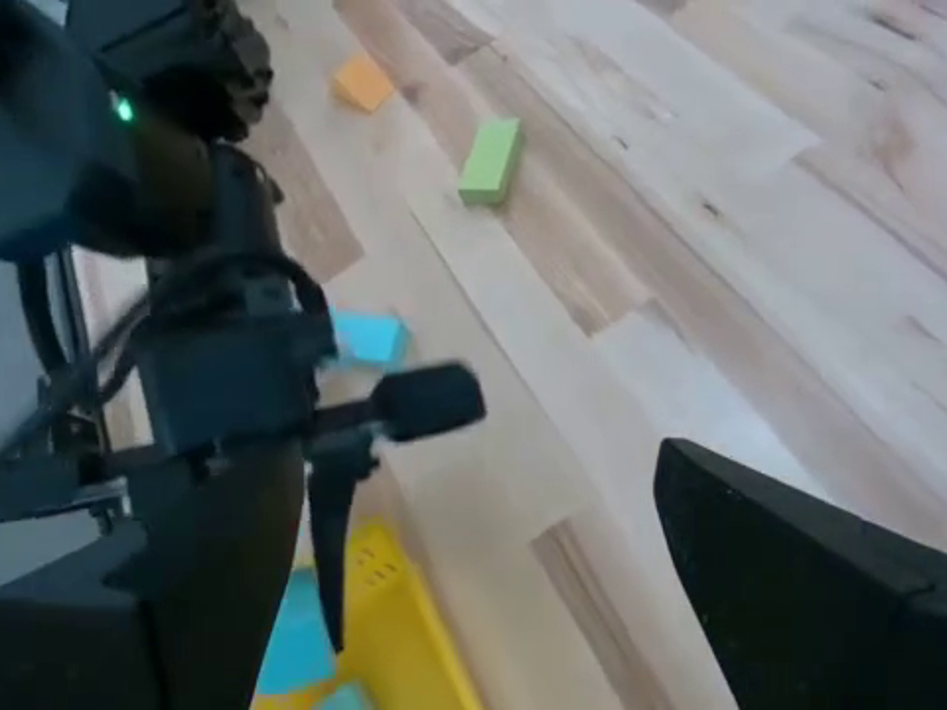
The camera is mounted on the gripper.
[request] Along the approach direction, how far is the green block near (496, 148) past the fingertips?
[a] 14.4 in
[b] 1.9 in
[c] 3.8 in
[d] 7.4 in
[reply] [a] 14.4 in
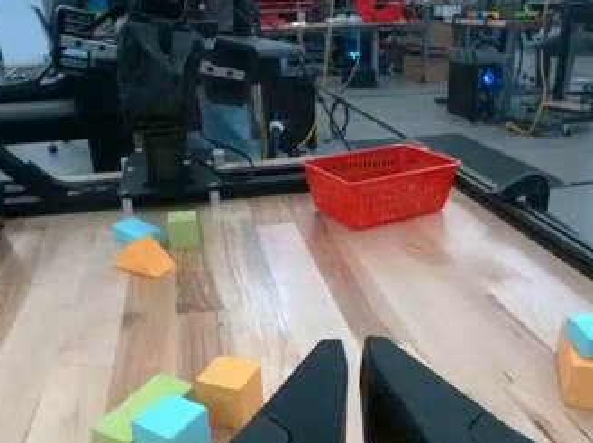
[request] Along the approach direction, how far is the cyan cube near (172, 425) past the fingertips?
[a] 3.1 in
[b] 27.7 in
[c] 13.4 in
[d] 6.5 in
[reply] [d] 6.5 in
